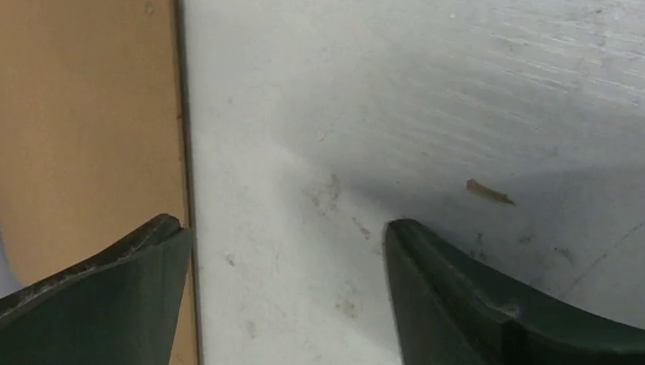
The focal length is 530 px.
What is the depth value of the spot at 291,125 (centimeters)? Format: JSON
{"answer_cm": 16.9}
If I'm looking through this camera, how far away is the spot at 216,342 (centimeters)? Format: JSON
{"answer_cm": 25.7}
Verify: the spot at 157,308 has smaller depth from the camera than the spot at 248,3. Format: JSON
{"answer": true}
